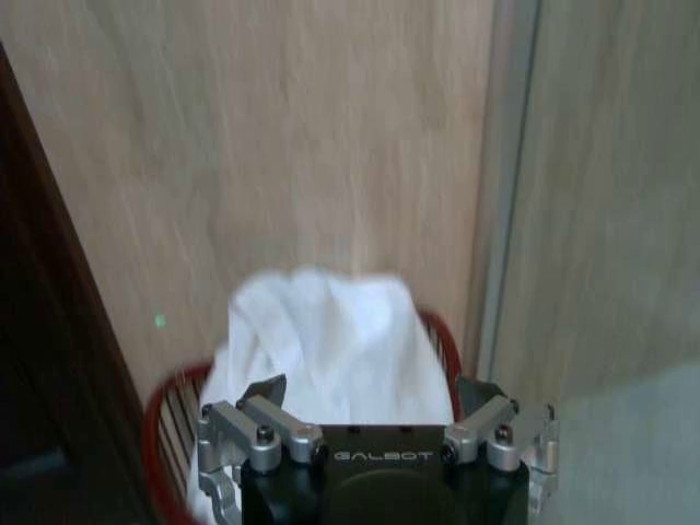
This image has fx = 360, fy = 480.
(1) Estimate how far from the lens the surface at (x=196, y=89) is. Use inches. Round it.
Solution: 16 in
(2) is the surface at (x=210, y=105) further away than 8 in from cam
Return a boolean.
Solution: true
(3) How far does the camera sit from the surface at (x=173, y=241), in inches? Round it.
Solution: 18 in
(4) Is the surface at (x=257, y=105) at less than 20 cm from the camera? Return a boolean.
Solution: false
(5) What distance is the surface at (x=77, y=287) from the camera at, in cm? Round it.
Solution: 42 cm
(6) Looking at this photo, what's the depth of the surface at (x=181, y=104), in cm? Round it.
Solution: 40 cm
